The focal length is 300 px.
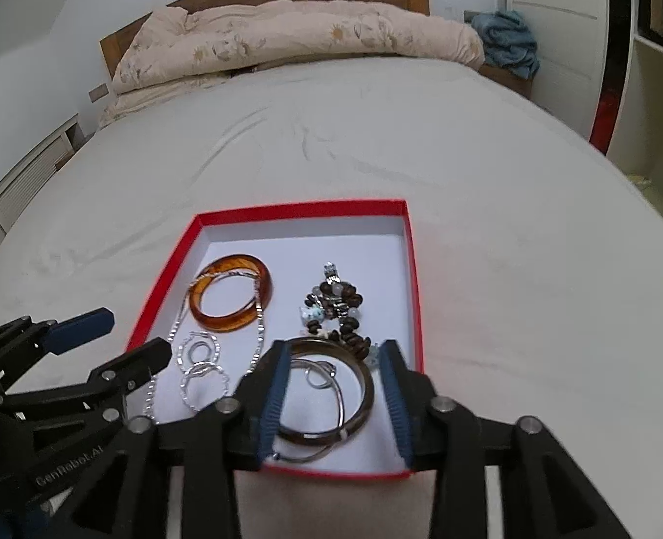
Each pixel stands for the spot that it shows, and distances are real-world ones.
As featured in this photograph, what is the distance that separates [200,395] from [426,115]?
538 mm

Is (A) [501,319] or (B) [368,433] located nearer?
(B) [368,433]

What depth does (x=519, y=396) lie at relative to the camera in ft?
0.518

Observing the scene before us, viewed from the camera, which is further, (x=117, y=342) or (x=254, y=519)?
(x=117, y=342)

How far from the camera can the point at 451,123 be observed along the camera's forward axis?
443mm

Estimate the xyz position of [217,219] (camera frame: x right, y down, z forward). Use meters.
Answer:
(-0.110, -0.048, 0.274)

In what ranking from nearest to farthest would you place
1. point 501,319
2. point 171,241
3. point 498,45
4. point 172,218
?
point 501,319 → point 171,241 → point 172,218 → point 498,45

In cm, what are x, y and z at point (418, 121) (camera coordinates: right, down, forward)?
(14.7, -25.2, 45.3)

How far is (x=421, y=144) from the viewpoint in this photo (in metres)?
0.394

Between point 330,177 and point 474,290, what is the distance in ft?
0.713

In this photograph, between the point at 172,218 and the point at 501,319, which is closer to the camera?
the point at 501,319

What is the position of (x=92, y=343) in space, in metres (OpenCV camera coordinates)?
(-0.242, 0.074, 0.225)

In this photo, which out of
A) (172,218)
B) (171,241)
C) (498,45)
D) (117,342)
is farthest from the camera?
(498,45)

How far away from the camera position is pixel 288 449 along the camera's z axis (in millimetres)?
158

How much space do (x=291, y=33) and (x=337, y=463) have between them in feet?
4.042

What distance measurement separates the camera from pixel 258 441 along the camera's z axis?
64mm

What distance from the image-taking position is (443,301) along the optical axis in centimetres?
21.7

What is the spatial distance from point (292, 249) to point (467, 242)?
160mm

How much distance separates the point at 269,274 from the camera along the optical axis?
243mm

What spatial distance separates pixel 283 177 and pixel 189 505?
366mm

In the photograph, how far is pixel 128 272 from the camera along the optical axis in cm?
28.7

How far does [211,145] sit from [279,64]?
752mm

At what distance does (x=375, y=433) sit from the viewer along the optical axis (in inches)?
6.21
